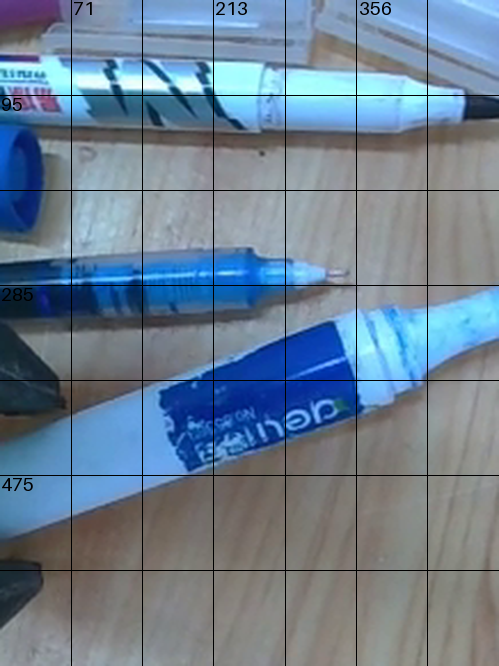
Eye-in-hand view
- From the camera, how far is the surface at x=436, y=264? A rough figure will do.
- 0.14 metres
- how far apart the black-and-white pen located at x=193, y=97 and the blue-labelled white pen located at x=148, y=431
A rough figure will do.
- 0.05 metres
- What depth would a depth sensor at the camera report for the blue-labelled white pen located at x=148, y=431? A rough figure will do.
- 0.13 metres
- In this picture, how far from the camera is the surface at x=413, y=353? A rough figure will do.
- 0.13 metres
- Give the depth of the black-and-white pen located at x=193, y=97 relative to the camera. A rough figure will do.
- 0.14 metres
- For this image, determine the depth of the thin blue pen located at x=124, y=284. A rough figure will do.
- 0.14 metres
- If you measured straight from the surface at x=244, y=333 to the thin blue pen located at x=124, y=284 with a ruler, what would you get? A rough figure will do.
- 0.02 metres
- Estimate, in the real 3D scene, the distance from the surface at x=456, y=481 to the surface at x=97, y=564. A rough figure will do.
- 0.06 metres
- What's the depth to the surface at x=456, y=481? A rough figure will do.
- 0.14 metres
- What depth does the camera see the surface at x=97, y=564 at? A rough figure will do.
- 0.14 metres
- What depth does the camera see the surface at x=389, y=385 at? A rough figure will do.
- 0.13 metres
